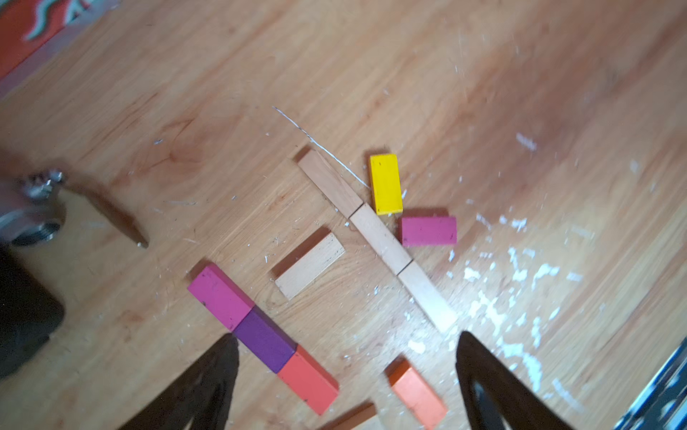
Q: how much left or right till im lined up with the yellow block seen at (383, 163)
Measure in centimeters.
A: right by 3.8 centimeters
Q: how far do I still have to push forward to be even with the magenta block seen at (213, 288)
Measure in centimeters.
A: approx. 11.6 centimeters
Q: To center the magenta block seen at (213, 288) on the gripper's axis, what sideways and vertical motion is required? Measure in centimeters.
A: left by 13.3 centimeters and down by 8.7 centimeters
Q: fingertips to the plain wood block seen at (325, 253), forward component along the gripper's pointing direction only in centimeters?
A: approx. 13.9 centimeters
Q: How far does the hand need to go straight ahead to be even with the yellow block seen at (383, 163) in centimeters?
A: approx. 18.5 centimeters
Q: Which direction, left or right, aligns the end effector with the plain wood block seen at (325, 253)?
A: left
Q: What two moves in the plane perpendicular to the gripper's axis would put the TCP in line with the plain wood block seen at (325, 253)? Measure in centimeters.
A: left by 2.2 centimeters and down by 6.3 centimeters
